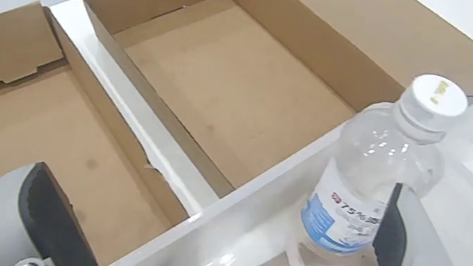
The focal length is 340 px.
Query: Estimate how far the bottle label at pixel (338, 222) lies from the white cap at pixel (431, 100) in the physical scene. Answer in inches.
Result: They're about 4.3 inches apart.
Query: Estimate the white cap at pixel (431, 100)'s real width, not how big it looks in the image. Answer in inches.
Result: Something like 1.1 inches.
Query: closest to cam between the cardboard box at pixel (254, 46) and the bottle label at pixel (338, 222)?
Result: Closer: the bottle label
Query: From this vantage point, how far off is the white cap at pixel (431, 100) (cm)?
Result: That's 16.6 centimeters.
